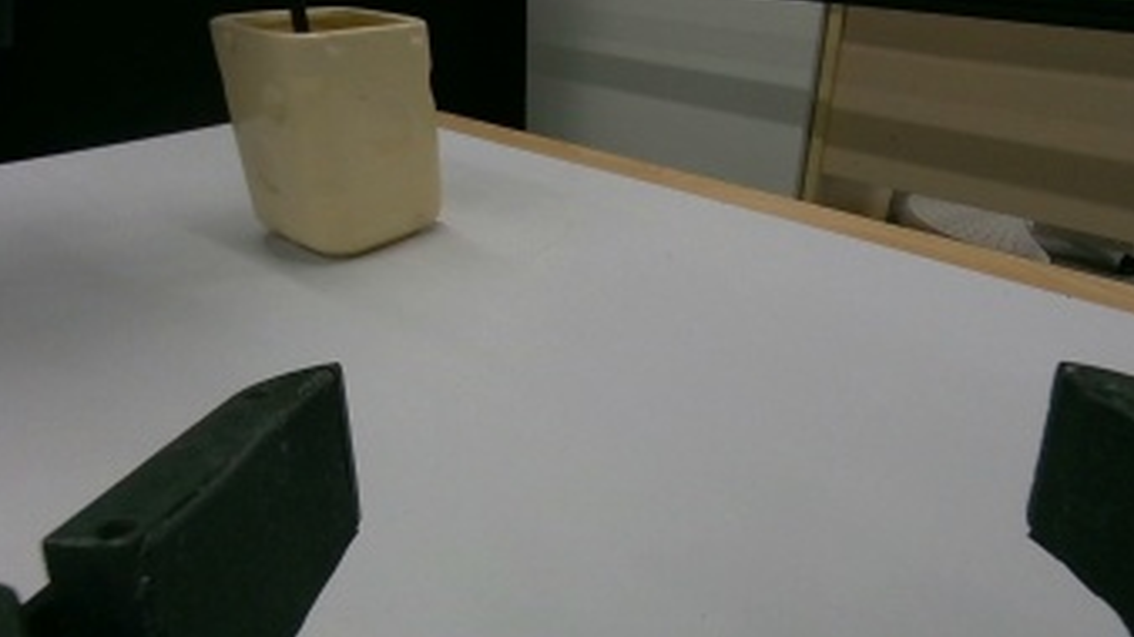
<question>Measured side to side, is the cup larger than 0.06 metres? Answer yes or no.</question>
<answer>Yes</answer>
